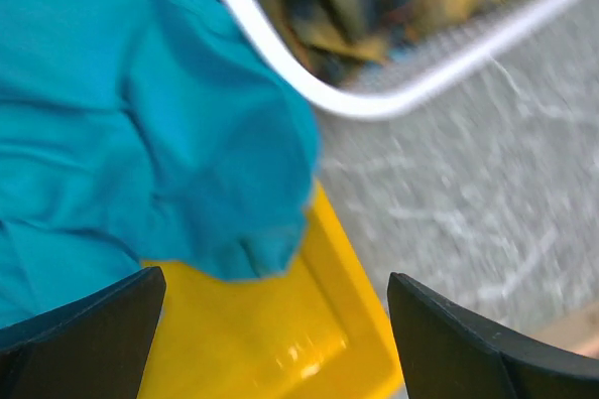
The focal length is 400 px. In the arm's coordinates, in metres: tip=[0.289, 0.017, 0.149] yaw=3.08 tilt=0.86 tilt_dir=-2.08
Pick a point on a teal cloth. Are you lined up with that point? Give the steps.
Teal cloth: at (136, 136)
Going straight down, the gripper lands at: (205, 240)
Gap right in the image ≈ -0.039 m
Gap up in the image ≈ 0.062 m
Image right, in the arm's axes = (cos(yaw), sin(yaw)) = (cos(3.08), sin(3.08)) = (-0.998, 0.062)
Image up, in the arm's axes = (-sin(yaw), cos(yaw)) = (-0.062, -0.998)
Move = gap right · image right + gap up · image up = -0.039 · (-0.998, 0.062) + 0.062 · (-0.062, -0.998) = (0.035, -0.064) m
New position = tip + move = (0.289, 0.017) + (0.035, -0.064) = (0.324, -0.047) m
Length of the move = √(0.035² + (-0.064)²) = 0.073 m
Lined up (within 0.02 m)? 0.073 ≥ 0.02, so no
